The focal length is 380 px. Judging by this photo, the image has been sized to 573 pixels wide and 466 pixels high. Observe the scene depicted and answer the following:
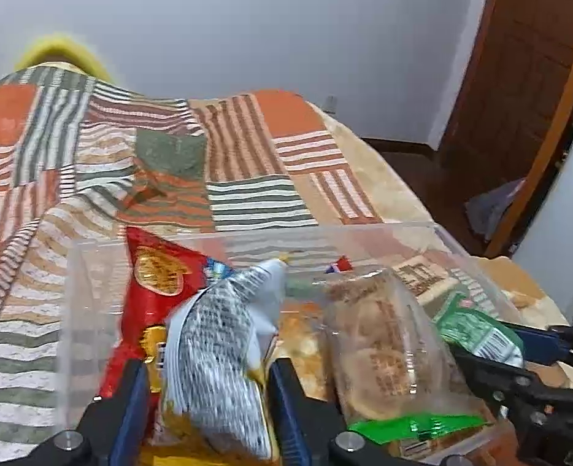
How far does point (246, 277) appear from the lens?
120 millimetres

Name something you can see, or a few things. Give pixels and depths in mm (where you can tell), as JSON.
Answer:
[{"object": "white-and-yellow packet", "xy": [223, 361], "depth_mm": 104}, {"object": "clear bin", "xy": [443, 245]}]

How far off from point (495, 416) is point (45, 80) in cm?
78.9

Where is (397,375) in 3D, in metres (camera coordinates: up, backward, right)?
(-0.053, -0.135, 0.045)

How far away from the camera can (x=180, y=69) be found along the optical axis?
4.609 ft

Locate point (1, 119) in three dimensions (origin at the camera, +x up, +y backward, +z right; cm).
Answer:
(20.3, -46.6, -44.8)

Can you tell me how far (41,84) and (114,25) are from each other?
810 millimetres

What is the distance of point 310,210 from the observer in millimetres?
493

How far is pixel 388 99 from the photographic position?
78.71 inches

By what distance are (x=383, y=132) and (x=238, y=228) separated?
191.6cm

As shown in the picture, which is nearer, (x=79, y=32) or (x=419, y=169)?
(x=79, y=32)

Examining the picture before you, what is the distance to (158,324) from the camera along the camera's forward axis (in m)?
0.149

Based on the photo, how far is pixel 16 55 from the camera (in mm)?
1021

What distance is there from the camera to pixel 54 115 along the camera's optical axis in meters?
0.517

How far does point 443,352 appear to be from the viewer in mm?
151

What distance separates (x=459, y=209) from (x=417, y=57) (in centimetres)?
86.0

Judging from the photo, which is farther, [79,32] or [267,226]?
[79,32]

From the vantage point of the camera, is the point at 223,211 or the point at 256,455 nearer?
the point at 256,455
